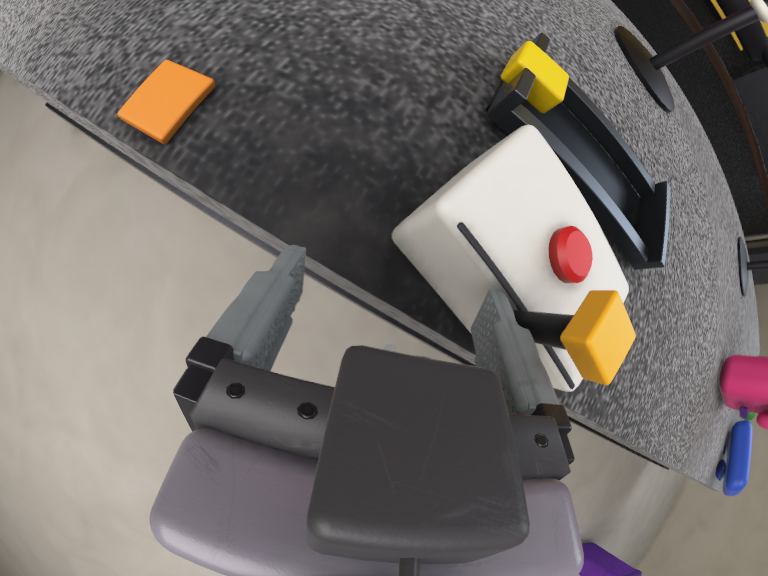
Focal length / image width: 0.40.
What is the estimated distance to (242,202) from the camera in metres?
0.20

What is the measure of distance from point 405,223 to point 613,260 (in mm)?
162

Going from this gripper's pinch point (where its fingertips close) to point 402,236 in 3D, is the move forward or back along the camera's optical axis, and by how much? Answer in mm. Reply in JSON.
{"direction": "forward", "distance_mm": 50}

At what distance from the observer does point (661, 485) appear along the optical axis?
1.79m

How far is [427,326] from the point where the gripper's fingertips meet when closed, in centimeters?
9.3

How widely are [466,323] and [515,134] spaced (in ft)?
0.47

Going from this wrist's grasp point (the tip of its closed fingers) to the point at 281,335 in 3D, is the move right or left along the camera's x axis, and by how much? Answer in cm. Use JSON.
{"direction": "left", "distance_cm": 4.9}

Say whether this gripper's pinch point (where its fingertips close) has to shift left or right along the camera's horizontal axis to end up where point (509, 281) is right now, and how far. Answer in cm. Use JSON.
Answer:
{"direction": "right", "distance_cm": 6.3}

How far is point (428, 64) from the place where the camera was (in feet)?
0.83

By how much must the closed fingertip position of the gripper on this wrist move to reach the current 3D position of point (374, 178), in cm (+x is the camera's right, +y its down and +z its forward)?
(-1.3, -8.8, 7.5)

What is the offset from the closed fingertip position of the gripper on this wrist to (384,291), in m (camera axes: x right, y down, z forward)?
(-0.005, 0.001, 0.074)

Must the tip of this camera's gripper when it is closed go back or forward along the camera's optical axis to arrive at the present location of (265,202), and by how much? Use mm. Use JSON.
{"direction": "forward", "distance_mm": 52}

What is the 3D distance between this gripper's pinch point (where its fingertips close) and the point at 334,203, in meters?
0.10

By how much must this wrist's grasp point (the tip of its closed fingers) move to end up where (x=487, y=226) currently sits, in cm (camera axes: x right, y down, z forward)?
(5.0, -3.4, -0.4)

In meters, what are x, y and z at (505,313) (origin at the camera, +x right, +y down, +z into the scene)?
(0.057, 0.012, 0.136)

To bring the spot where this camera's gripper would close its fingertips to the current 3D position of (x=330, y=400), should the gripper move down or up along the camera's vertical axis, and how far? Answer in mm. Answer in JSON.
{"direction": "down", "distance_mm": 25}

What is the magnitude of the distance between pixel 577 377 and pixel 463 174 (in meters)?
0.15

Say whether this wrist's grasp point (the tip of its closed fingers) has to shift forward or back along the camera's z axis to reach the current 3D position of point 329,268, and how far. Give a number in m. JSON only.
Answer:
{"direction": "forward", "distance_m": 0.064}

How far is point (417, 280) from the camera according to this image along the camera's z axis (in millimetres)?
240

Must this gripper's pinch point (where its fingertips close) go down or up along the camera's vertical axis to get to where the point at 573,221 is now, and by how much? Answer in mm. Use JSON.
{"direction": "up", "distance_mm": 46}
